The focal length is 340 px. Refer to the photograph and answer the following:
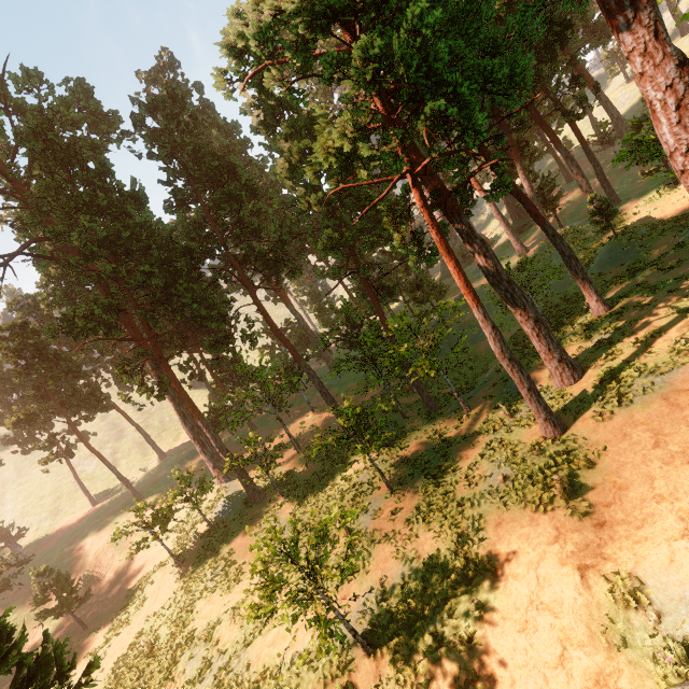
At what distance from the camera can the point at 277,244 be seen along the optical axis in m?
25.8

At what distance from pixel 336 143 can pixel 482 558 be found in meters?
15.5

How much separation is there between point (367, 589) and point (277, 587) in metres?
4.01

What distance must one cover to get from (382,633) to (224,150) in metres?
44.8

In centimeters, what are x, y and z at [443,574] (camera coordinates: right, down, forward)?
(337, 787, 1179)

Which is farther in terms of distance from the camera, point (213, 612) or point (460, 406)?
point (460, 406)

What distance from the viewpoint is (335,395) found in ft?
131

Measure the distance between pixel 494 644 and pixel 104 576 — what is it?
38.7m

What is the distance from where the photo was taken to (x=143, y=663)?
18328mm

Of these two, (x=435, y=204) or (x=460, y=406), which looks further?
(x=460, y=406)

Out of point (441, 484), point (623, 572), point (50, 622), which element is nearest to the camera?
point (623, 572)

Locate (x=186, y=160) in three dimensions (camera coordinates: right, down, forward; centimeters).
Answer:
(-1184, -1378, 2586)

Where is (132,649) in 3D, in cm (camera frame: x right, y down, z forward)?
(-1238, 1786, 2016)

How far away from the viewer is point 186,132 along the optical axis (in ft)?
88.2

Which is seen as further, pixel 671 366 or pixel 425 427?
pixel 425 427

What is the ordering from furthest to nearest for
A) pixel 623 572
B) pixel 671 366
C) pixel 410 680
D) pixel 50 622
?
pixel 50 622, pixel 671 366, pixel 410 680, pixel 623 572

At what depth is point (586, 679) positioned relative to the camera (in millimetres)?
7520

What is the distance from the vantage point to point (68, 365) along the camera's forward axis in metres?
39.1

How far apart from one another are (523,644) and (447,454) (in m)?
9.40

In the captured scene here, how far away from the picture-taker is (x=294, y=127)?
20797 millimetres

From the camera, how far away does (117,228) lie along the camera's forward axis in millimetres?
22734

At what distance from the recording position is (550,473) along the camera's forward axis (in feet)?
39.7

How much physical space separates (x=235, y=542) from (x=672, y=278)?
2880 centimetres
